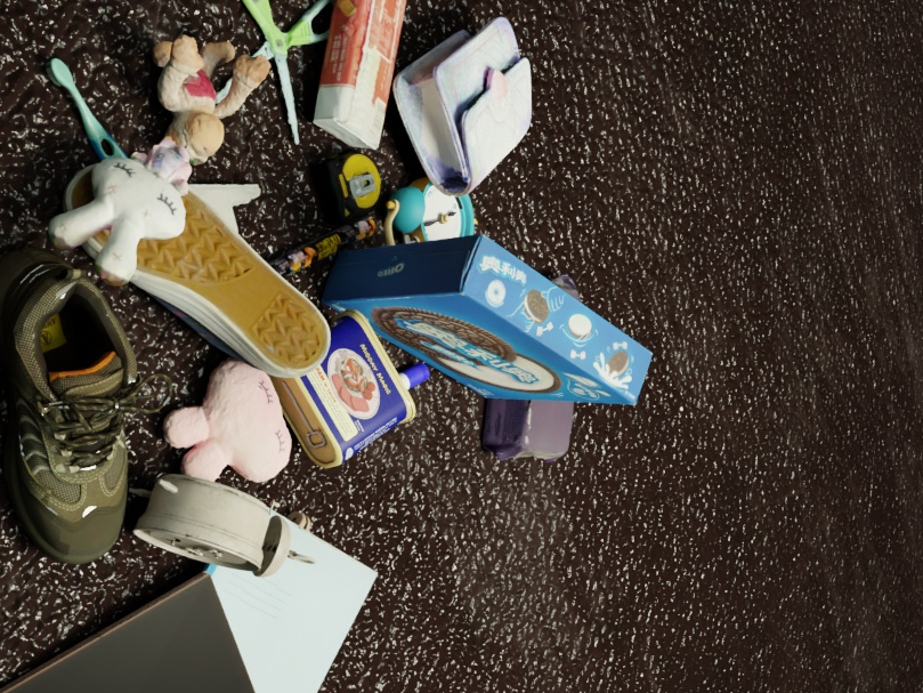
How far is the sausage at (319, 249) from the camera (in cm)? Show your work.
Edge pixels: (276, 270), (380, 221)
True size across the line of sight: about 10.3 cm
Apparent size = sqrt((380 - 276)^2 + (270 - 221)^2) = 115 px
Focal length: about 1050 px
Depth = focal length * true size / apparent size = 1050 * 10.3 / 115 = 94.0 cm
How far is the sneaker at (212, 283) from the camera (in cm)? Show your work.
Edge pixels: (71, 178), (327, 352)
True size across the line of sight: about 24.5 cm
Apparent size = sqrt((327 - 71)^2 + (352 - 178)^2) = 310 px
Depth = focal length * true size / apparent size = 1050 * 24.5 / 310 = 83.0 cm
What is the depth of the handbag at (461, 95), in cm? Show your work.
Edge pixels: (440, 42), (500, 163)
True size across the line of sight: about 12.9 cm
Apparent size = sqrt((500 - 440)^2 + (163 - 42)^2) = 135 px
Depth = focal length * true size / apparent size = 1050 * 12.9 / 135 = 100.3 cm
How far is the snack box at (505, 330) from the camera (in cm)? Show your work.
Edge pixels: (359, 249), (632, 405)
True size across the line of sight: about 28.5 cm
Apparent size = sqrt((632 - 359)^2 + (405 - 249)^2) = 314 px
Depth = focal length * true size / apparent size = 1050 * 28.5 / 314 = 95.3 cm
